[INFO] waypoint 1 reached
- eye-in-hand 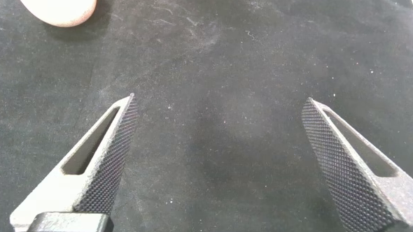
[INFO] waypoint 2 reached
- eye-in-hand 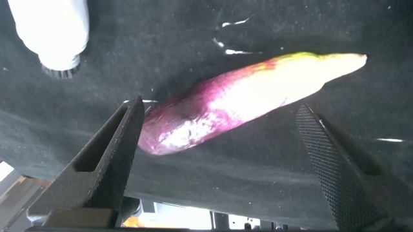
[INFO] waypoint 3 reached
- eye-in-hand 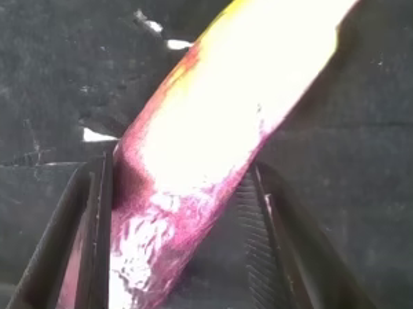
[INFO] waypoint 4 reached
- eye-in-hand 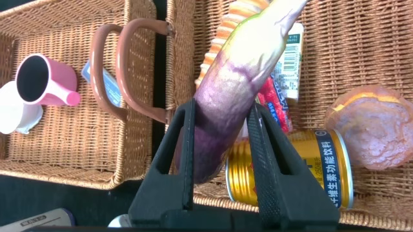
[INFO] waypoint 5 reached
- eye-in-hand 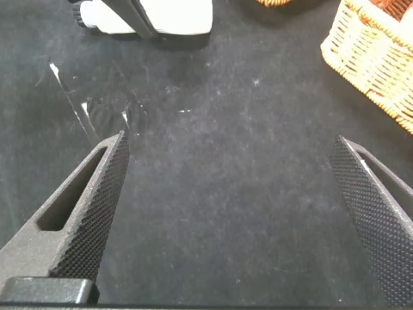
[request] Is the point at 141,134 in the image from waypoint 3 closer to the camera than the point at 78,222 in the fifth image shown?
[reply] no
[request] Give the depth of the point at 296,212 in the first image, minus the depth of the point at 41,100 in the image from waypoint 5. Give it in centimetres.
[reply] -10.0 centimeters
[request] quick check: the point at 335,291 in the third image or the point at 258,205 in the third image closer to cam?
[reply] the point at 335,291 in the third image
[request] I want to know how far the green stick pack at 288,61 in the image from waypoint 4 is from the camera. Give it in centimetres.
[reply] 22.1 centimeters
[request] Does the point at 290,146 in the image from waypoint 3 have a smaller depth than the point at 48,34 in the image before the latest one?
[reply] yes
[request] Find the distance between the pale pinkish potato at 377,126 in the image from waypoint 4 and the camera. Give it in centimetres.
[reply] 17.3 centimeters
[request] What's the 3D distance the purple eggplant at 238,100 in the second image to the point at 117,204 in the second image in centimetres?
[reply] 8.4 centimeters
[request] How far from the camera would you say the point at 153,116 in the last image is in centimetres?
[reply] 26.7 centimeters
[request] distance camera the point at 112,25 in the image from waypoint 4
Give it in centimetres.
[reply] 23.4 centimeters
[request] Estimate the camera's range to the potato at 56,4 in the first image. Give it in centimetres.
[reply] 20.1 centimeters
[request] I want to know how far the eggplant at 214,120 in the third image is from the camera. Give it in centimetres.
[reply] 11.1 centimeters
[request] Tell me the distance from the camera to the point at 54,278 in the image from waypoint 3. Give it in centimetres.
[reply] 8.7 centimeters
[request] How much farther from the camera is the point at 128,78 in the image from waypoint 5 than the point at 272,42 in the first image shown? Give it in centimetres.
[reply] 4.1 centimeters
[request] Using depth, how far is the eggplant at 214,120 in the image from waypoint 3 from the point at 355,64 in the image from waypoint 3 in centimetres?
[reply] 3.9 centimeters
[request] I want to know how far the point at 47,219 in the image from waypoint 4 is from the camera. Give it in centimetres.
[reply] 34.5 centimeters
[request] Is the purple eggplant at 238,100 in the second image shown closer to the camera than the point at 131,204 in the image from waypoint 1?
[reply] yes
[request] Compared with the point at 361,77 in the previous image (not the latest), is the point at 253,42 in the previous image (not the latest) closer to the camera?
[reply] yes
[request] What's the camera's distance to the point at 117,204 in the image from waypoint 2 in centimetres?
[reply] 8.9 centimeters
